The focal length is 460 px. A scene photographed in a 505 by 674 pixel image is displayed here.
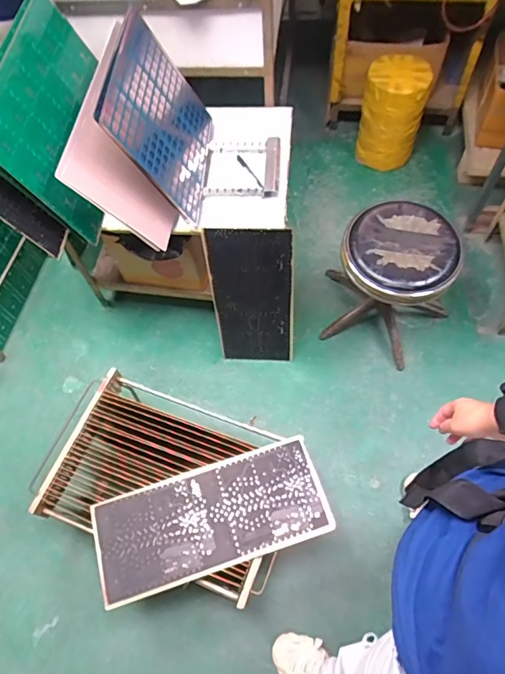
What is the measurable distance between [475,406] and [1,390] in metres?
1.414

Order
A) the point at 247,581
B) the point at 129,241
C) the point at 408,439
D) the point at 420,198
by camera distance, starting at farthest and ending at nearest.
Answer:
the point at 420,198 > the point at 408,439 > the point at 129,241 > the point at 247,581

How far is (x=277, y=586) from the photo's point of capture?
116.8 cm

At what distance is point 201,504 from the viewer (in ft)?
3.538

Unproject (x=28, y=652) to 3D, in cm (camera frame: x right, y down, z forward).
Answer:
(-56.4, 79.1, 114.5)

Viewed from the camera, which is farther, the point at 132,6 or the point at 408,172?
the point at 408,172

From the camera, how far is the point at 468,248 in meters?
1.580

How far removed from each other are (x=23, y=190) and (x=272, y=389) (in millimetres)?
862

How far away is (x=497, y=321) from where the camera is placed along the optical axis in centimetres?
146.1

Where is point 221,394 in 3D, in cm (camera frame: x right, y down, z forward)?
(-9.7, 18.2, 143.6)

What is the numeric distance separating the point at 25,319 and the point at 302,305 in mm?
955

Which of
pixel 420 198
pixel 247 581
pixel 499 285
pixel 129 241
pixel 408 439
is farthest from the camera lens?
pixel 420 198

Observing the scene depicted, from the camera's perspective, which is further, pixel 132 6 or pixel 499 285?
pixel 499 285

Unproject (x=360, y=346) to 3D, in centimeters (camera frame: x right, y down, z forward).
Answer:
(35.1, 3.2, 147.7)

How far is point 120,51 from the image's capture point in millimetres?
964

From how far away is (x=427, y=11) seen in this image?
5.349 feet

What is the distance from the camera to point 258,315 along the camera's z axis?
1318 mm

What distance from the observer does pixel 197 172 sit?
113.9cm

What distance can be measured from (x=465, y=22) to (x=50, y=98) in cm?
152.8

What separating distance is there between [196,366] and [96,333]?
14.28 inches

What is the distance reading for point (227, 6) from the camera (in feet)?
3.521

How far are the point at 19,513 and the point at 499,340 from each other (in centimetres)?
153.0

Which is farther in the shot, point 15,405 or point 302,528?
point 15,405
